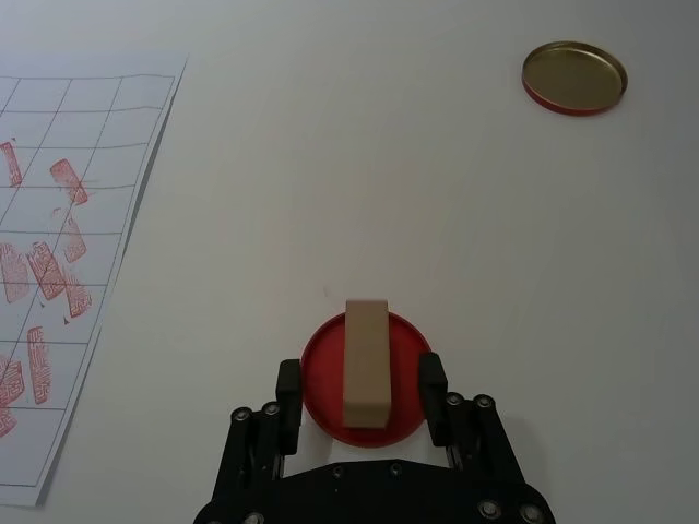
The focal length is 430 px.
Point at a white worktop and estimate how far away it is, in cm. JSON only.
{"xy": [328, 185], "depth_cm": 24.8}
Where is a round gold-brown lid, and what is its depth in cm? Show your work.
Pixel: (575, 78)
Edge pixels: (523, 70), (626, 87)
Span in the image = √((626 − 523)² + (87 − 70)²) = 104 px
Real span ≈ 6.2 cm
Distance from the camera = focal length × real span / span in the image = 430 × 6.2 / 104 = 25.6 cm
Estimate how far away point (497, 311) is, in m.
0.209
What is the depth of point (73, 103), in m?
0.285
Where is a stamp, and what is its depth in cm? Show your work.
Pixel: (366, 364)
Edge pixels: (366, 300), (366, 428)
Span in the image = 428 − 300 = 128 px
Real span ≈ 5.1 cm
Distance from the camera = focal length × real span / span in the image = 430 × 5.1 / 128 = 17.1 cm
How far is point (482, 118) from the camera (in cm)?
26.1
